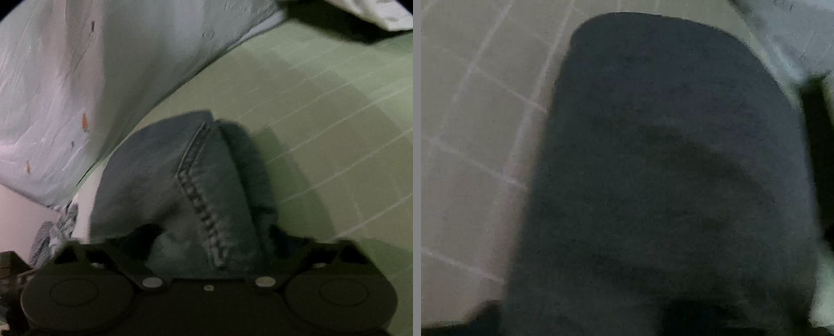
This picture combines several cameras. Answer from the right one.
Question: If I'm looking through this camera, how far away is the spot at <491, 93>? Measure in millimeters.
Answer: Roughly 179 mm.

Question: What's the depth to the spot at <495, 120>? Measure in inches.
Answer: Roughly 6.9 in.

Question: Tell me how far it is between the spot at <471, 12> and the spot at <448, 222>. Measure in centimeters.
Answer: Roughly 11.9 cm.

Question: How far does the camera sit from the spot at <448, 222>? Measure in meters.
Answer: Roughly 0.145 m.

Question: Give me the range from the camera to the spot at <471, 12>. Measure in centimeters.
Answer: Roughly 18.6 cm.

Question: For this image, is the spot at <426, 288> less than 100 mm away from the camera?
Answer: No.

